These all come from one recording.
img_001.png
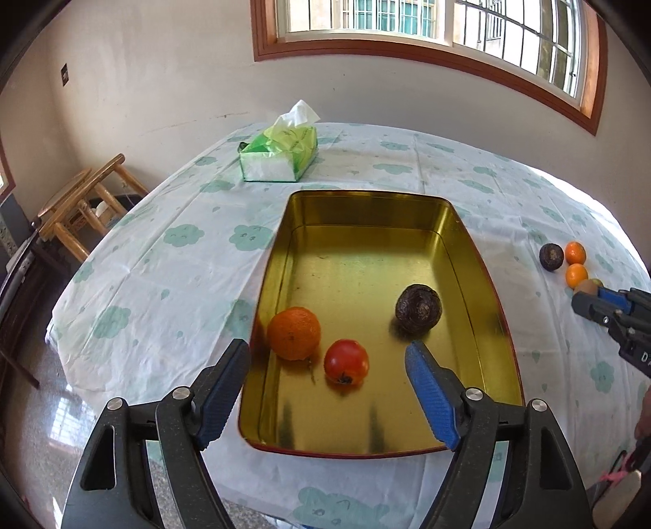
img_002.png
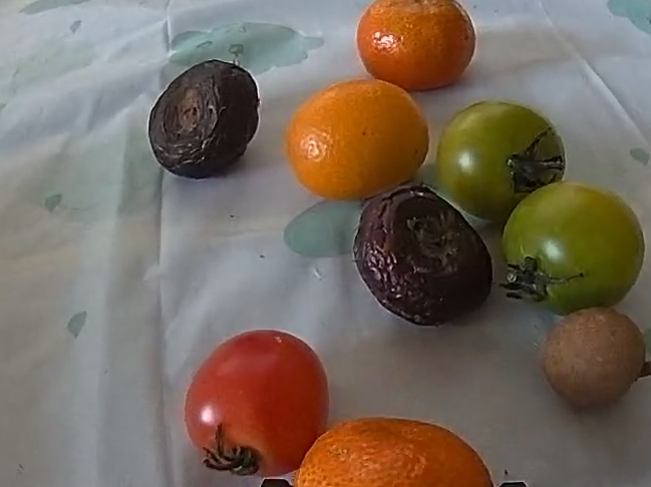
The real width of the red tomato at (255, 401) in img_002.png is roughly 3.1 centimeters.
